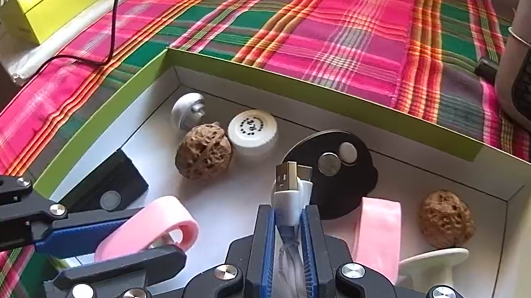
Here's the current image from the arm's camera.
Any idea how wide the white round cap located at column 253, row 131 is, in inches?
Best guess: 1.0 inches.
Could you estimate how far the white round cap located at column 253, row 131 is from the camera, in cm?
I'd estimate 15.5 centimeters.
